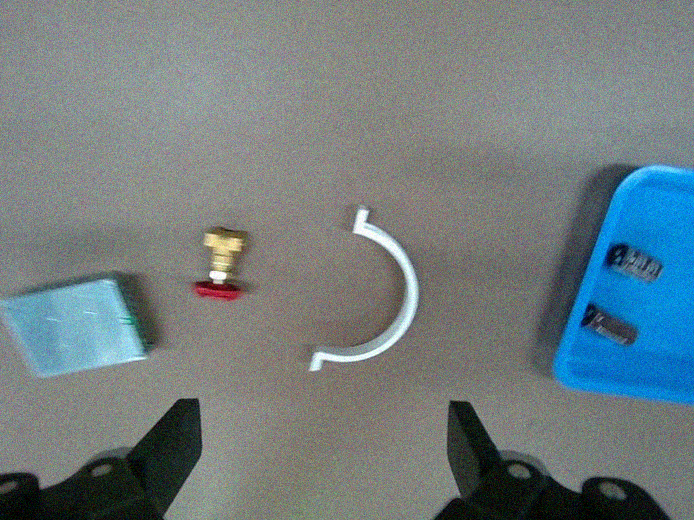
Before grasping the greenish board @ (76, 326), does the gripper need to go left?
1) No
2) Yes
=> 2
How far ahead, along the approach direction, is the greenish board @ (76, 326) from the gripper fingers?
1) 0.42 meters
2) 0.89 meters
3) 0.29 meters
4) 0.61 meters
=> 3
